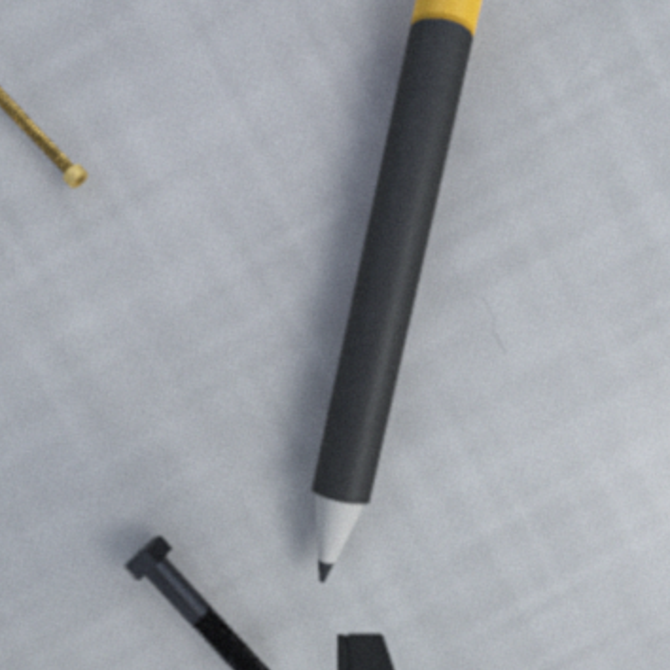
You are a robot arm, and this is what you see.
Q1. What's the depth of the marker at pixel (396, 243) in this frame (centimetres)? A rough figure will do.
A1. 12 cm

Q2. What's the depth of the bolt at pixel (36, 135) in this frame (centimetres)? A rough figure will do.
A2. 13 cm

Q3. What's the depth of the spot at pixel (648, 106) in this frame (centimetres)? A rough figure will do.
A3. 13 cm

Q4. What's the depth of the bolt at pixel (197, 612) in this frame (centimetres)? A rough figure will do.
A4. 14 cm

Q5. how far is the bolt at pixel (36, 135) off the gripper centerline, left or right (centimetres)? A rough figure will do.
A5. left by 3 cm

Q6. What's the left-right and up-down distance between where the gripper is pointing and the marker at pixel (396, 243) (centimetres)? A rough figure will do.
A6. right by 4 cm, then up by 7 cm

Q7. Is the spot at pixel (648, 106) on the left or right of the gripper as seen in the photo?
A7. right

